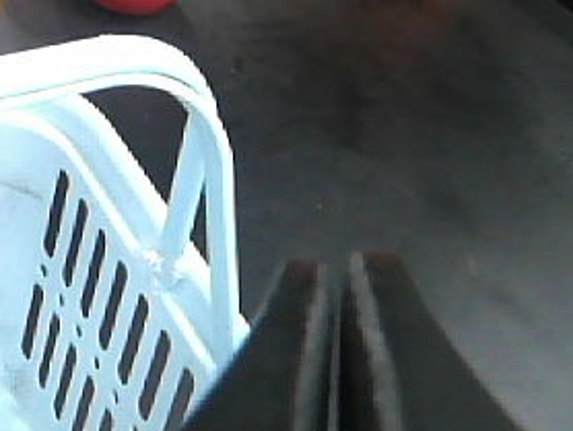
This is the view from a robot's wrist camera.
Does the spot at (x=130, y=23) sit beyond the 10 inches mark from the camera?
Yes.

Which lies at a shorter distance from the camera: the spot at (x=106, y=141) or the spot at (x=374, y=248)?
The spot at (x=106, y=141).

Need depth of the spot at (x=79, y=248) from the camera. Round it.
16 inches.

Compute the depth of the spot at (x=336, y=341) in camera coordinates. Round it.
4 inches.

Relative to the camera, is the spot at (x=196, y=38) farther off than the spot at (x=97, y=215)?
Yes.

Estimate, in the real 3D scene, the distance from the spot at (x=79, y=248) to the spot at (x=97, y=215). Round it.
1 inch.

